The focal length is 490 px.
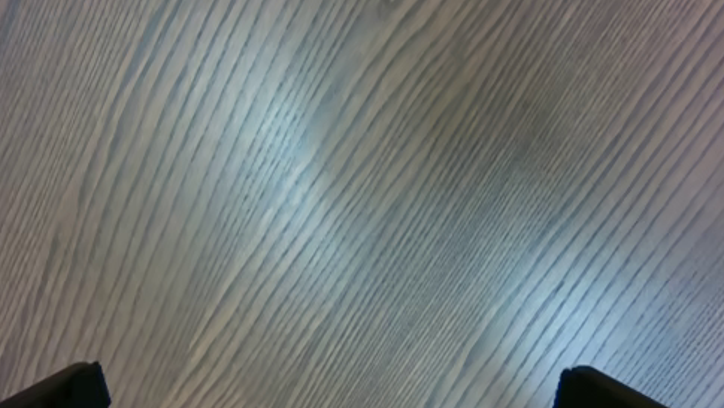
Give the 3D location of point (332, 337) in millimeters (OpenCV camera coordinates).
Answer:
(-21, 93, 337)

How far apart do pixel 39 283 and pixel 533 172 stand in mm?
349

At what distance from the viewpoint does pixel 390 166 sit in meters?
0.32

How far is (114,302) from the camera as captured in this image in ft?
1.09

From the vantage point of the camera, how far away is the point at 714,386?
34.3cm

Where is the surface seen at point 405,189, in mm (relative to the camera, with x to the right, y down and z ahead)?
(28, -10, 317)

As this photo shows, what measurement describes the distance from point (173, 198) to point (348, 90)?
13.6 centimetres

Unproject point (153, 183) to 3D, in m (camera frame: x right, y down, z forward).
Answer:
(-0.140, -0.014, 0.316)

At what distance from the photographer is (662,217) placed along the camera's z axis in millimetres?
321

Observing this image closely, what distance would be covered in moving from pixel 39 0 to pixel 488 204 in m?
0.32

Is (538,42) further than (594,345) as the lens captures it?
No

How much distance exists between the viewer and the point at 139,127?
30.9 cm

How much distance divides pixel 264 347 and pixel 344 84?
0.19 meters

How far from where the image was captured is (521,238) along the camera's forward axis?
32.3cm

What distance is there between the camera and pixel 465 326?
335mm

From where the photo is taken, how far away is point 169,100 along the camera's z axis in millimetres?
306

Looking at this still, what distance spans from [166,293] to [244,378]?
83mm

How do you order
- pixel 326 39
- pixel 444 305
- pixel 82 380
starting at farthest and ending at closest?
pixel 444 305 → pixel 326 39 → pixel 82 380

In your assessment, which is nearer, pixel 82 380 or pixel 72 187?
pixel 82 380

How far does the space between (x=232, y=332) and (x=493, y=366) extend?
18.5 centimetres

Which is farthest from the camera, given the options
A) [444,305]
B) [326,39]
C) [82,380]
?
[444,305]

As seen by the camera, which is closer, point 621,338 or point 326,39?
point 326,39

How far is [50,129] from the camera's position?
0.31 meters
